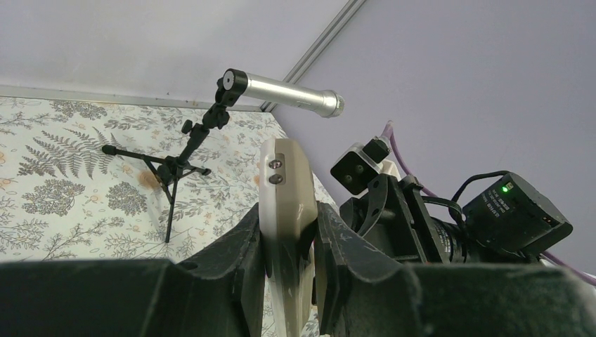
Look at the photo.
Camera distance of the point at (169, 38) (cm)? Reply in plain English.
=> From the lens, the point at (169, 38) is about 57.0 cm away.
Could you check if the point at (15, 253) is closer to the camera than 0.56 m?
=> yes
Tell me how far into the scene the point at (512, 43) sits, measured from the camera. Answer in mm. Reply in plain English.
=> From the lens, the point at (512, 43) is about 648 mm away.
